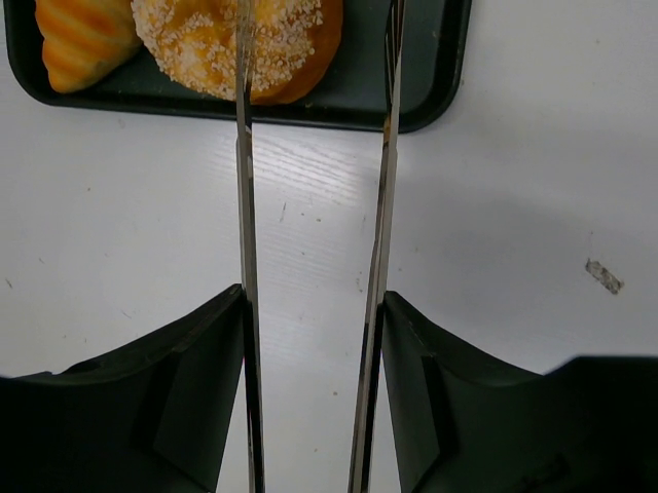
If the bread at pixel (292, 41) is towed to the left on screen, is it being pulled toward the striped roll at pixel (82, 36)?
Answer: yes
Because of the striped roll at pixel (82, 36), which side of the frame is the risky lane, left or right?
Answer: left
